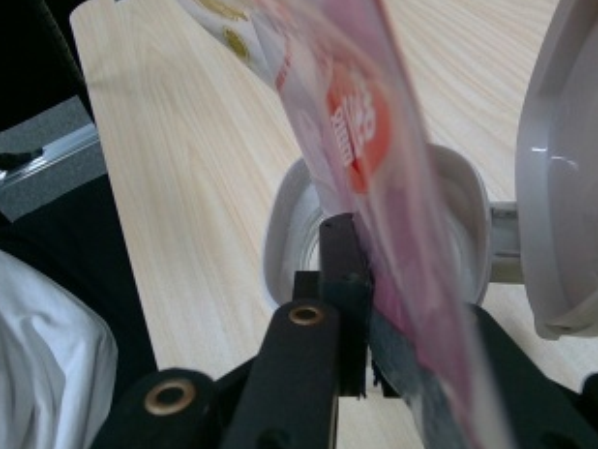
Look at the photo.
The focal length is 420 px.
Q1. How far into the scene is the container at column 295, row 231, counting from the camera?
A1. About 16.5cm.

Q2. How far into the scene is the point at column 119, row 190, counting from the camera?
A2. About 32.8cm.

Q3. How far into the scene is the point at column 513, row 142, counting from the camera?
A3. About 26.1cm.

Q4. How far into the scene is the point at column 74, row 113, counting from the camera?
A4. About 140.8cm.

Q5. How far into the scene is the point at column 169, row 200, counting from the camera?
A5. About 31.0cm.

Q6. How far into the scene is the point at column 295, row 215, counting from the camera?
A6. About 16.6cm.

